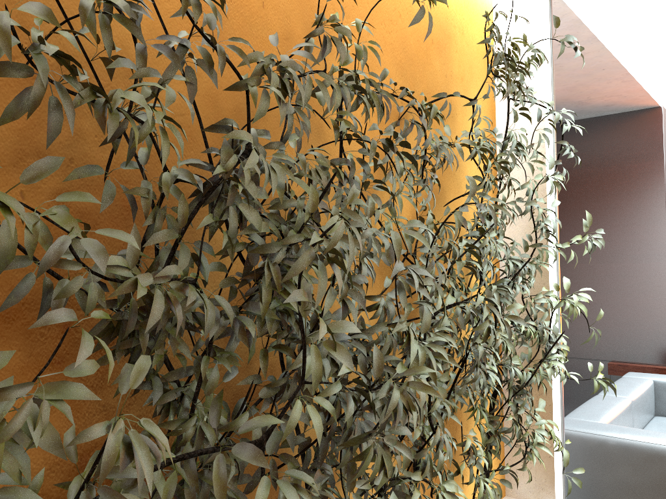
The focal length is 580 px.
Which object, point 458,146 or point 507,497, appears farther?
point 507,497

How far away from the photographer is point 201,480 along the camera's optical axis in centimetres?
124

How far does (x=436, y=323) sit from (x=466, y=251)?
13.4 inches

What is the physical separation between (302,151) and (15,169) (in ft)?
2.82

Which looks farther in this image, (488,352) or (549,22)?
(549,22)

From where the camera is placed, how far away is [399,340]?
179 centimetres

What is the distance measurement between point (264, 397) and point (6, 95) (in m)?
0.81

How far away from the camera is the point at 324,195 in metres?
1.38

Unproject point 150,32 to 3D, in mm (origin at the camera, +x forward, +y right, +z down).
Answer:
(1387, -439, -521)

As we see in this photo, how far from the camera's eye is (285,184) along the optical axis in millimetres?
1374

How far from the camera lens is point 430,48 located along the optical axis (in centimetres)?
246

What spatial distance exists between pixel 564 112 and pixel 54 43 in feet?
6.86

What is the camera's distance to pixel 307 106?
1.41m

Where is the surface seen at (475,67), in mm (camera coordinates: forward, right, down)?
(2813, 696, -890)

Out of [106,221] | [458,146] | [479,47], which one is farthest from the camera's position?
[479,47]

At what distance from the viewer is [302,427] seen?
1.77 m

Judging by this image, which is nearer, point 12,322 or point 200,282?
point 12,322

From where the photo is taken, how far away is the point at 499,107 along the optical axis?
2.98 m

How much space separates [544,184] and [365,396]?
6.64 feet

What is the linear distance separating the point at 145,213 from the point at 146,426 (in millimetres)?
461

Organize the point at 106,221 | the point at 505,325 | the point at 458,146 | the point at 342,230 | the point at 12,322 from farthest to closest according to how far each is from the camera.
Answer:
the point at 458,146 > the point at 505,325 > the point at 106,221 > the point at 12,322 > the point at 342,230

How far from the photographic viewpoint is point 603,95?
4955 millimetres

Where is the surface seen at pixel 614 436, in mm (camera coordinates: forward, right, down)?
(3060, 1496, 996)
